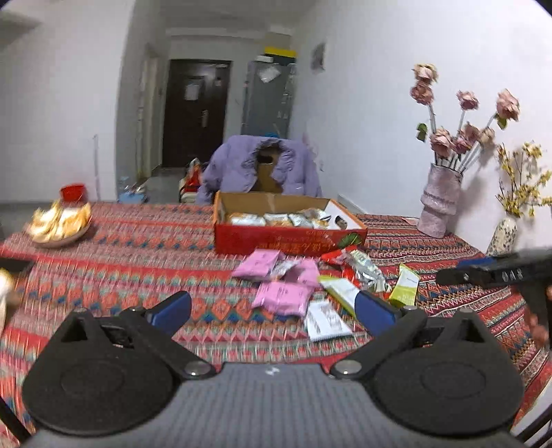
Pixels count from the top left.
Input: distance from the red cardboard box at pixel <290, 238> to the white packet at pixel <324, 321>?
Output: 8.1 in
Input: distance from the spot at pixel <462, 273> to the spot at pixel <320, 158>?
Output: 79.9 in
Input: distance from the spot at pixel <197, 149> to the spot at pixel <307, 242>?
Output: 180.1 in
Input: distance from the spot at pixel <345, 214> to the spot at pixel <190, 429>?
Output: 25.5 in
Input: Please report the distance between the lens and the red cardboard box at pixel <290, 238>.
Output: 20.2 in
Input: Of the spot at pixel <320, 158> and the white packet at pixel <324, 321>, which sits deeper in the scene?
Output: the spot at pixel <320, 158>
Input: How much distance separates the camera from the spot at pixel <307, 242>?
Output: 20.7 in
